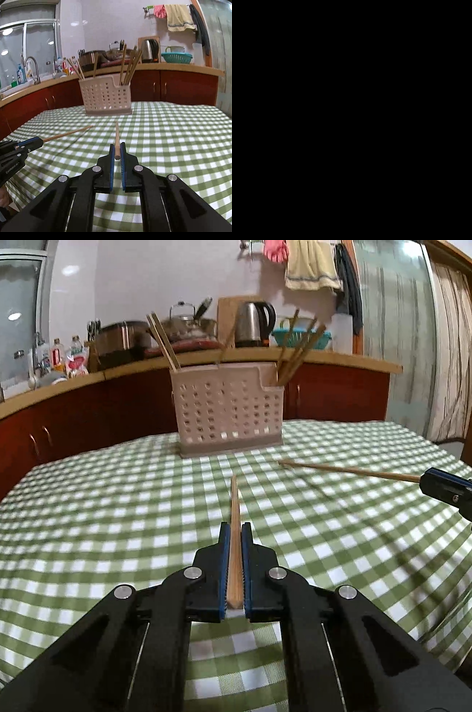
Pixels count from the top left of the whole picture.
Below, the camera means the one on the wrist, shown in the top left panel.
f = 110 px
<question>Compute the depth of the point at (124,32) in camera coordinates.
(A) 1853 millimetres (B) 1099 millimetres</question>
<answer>B</answer>
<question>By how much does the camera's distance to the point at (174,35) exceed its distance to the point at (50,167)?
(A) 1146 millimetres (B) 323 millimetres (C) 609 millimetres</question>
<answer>C</answer>
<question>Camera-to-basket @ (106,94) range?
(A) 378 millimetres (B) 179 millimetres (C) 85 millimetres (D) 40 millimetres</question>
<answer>A</answer>
